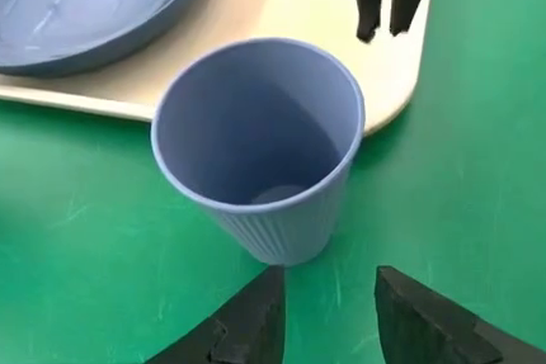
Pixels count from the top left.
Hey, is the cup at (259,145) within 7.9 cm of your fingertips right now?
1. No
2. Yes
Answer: 1
